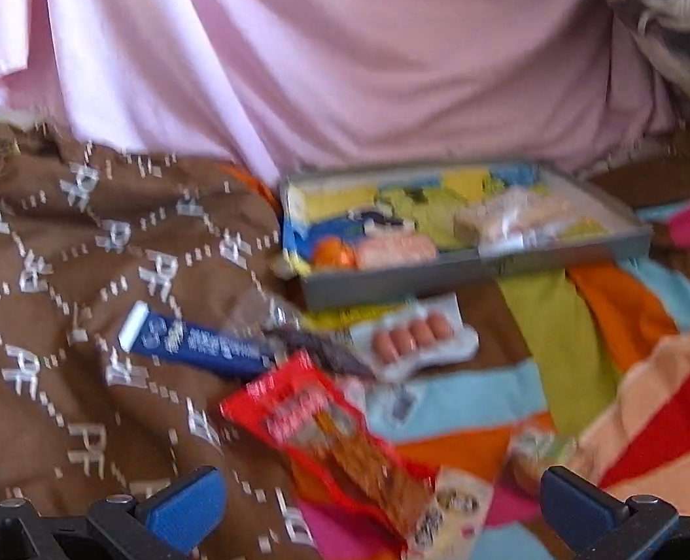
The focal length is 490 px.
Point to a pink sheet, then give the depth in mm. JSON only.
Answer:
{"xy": [312, 34], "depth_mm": 557}

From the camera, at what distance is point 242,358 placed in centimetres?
32.4

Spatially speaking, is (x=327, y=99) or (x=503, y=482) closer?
(x=503, y=482)

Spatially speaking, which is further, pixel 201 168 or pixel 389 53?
pixel 389 53

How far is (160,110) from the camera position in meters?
0.539

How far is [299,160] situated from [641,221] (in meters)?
0.396

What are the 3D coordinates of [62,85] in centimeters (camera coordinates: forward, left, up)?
(48.1, 33.7, 24.3)

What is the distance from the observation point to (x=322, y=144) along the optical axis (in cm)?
57.7

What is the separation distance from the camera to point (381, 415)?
1.049ft

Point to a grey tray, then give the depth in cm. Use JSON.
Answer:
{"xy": [430, 277], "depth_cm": 40.0}

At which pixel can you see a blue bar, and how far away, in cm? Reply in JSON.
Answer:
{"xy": [201, 345], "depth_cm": 32.3}

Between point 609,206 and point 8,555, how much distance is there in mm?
577

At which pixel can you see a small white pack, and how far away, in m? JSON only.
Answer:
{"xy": [449, 530], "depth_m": 0.251}

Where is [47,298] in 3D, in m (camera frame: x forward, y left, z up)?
(0.320, 0.224, -0.006)

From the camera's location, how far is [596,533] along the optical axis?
0.288 ft

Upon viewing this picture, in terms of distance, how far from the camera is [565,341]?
364 millimetres

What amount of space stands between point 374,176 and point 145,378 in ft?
1.342

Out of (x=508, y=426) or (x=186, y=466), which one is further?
(x=508, y=426)

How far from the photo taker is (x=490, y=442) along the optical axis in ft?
1.014

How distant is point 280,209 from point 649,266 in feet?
1.305

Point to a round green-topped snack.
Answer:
[541, 455]

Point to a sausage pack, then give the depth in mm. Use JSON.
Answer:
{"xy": [416, 336], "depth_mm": 368}

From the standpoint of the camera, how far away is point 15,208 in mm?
323
